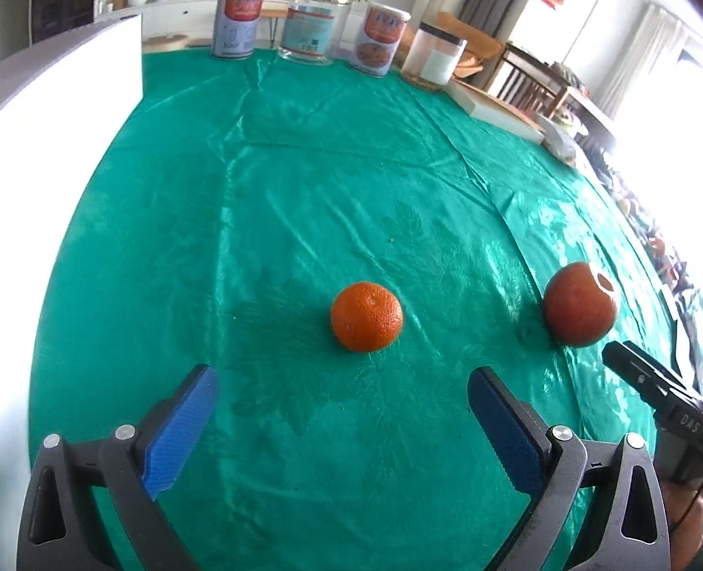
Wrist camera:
Looking through the camera, the spot at [541, 154] is about 0.454 m away.
Measured from the camera, the spot at [334, 172] is 0.218 m away.
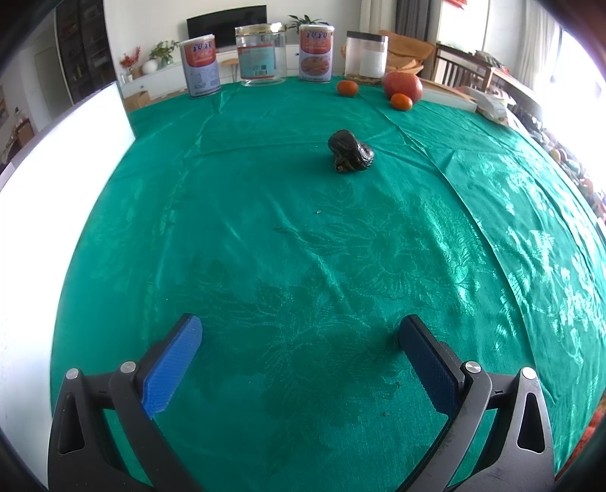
Looking through the camera, the spot at [461, 192] is about 0.175 m away.
Measured from the camera, the spot at [236, 219] is 0.152 m away.
